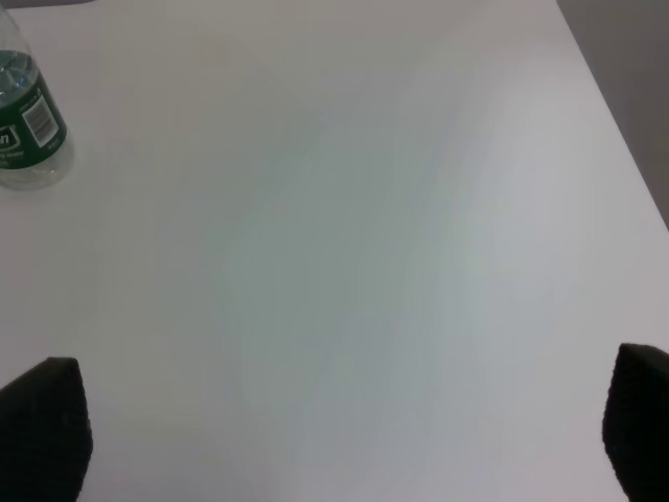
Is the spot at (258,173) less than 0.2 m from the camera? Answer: no
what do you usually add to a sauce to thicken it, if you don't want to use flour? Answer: a cornstarch slurry
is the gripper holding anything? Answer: no, it's empty
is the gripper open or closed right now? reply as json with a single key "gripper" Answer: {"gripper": "open"}
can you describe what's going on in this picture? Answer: the view looks down on a mostly bare, pale, smooth surface. a clear bottle with a green label is partly in view at the upper left, and two dark gripper fingers poke in at the lower left and lower right. there's a darker grey area past the surface's edge at the upper right.
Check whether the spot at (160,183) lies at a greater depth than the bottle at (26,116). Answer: yes
